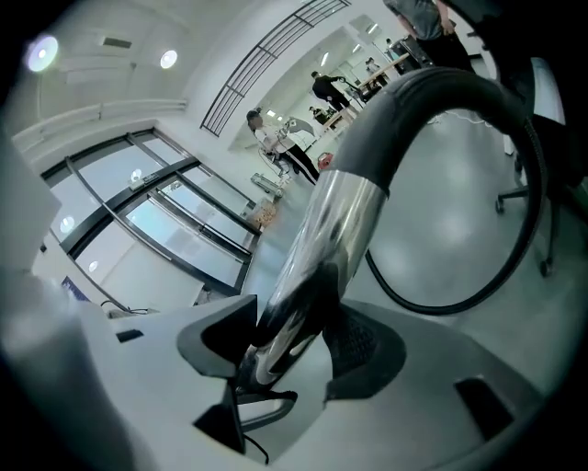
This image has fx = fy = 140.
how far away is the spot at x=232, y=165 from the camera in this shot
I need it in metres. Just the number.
3.83
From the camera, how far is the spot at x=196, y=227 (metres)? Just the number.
2.33
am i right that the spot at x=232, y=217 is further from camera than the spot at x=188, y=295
Yep
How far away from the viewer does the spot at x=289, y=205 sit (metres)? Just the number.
3.34
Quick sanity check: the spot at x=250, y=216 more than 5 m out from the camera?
Nope
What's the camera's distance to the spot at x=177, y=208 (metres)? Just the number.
2.23
